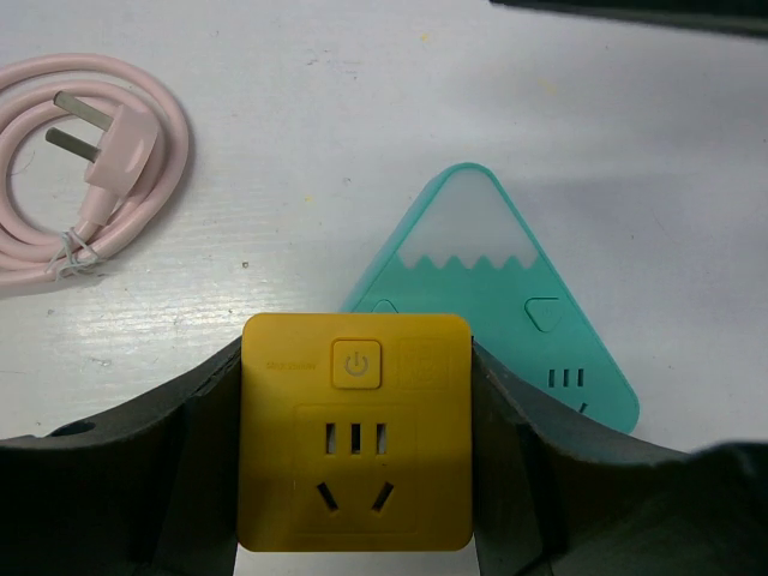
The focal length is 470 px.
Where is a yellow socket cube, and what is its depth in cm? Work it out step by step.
Pixel: (357, 480)
Edges: (355, 314), (355, 551)
Apparent size = 551 - 314 = 237 px
Physical size ≈ 5.7 cm
Depth = focal length · physical size / apparent size = 470 · 5.7 / 237 = 11.3 cm
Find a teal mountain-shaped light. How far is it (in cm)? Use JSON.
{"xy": [498, 294], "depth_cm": 18.3}
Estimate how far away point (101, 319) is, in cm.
20.9
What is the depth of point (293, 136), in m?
0.23
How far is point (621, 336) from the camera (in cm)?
23.4
